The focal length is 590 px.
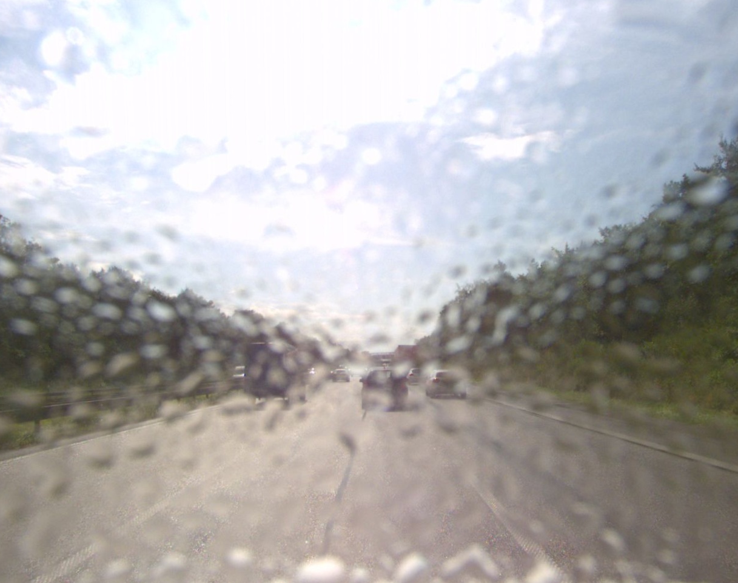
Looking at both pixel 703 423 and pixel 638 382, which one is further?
pixel 638 382

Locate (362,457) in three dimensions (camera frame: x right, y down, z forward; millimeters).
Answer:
(-111, 2810, 9757)

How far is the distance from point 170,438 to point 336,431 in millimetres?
3769

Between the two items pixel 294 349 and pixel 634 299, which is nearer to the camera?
pixel 294 349

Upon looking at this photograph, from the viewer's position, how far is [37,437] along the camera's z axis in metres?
12.4

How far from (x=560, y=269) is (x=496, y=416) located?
44.3 m

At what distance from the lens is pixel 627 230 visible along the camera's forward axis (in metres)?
37.4

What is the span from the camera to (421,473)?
8207 millimetres

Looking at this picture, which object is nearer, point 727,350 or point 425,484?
point 425,484

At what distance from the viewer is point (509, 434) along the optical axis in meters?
12.7

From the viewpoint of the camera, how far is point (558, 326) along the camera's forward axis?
55.1 metres

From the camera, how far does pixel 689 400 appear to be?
69.4 ft

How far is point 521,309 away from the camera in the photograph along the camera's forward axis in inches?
2724

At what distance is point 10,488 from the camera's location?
7481mm

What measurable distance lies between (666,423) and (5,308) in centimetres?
6381

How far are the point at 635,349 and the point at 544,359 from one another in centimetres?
1928

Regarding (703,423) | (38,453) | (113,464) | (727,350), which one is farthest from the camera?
(727,350)

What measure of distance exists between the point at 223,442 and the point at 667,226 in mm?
37079

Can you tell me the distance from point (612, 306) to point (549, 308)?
23.0 metres

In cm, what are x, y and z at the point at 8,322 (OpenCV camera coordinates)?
(-3441, 310, 5645)

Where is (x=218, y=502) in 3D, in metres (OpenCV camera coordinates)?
(-1.72, 2.39, 6.49)

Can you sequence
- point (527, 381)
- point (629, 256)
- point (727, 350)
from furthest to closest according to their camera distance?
point (527, 381), point (629, 256), point (727, 350)

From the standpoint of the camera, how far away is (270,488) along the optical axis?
731 centimetres
